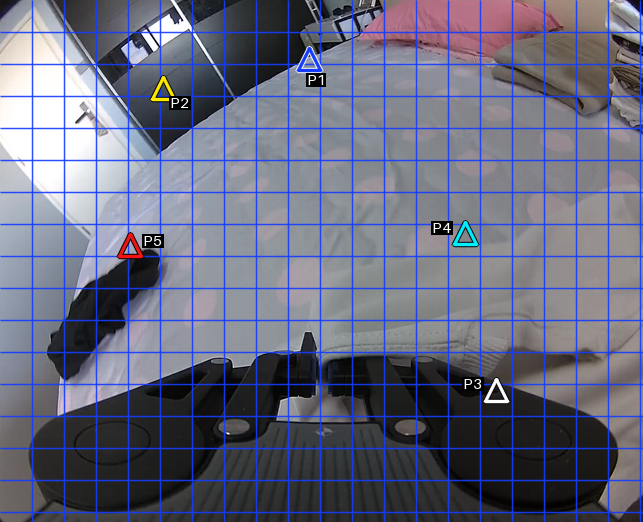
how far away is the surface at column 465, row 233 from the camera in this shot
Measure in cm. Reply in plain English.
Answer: About 32.9 cm from the camera.
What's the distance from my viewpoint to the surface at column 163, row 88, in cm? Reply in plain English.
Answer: I'd say 165.9 cm.
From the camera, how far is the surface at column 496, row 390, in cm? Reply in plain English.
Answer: About 6.9 cm.
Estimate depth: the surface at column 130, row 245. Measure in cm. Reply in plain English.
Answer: 70.5 cm, roughly.
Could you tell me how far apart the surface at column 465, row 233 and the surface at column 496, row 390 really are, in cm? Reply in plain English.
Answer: They're about 29.7 cm apart.
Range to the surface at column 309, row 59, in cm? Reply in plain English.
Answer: The depth is 121.5 cm.
